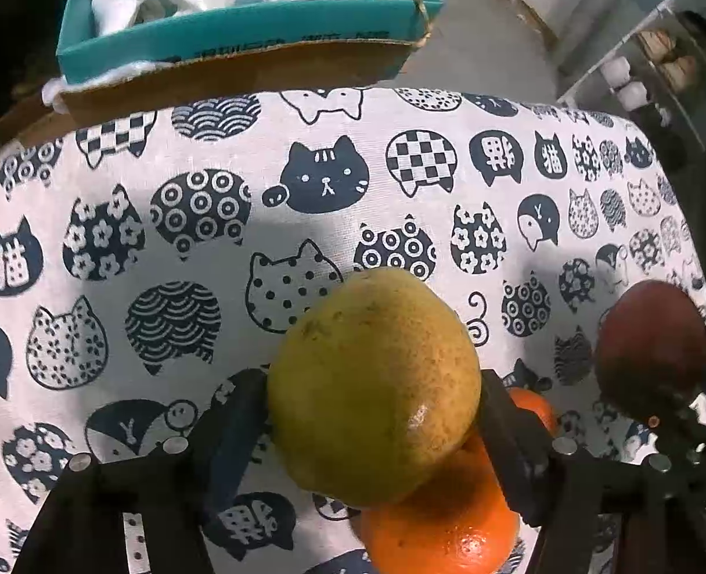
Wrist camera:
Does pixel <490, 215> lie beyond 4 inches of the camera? yep
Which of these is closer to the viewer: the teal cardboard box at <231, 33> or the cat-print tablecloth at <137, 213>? the cat-print tablecloth
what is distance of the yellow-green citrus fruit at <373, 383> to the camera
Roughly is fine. around 3 inches
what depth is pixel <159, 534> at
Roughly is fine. around 2 inches
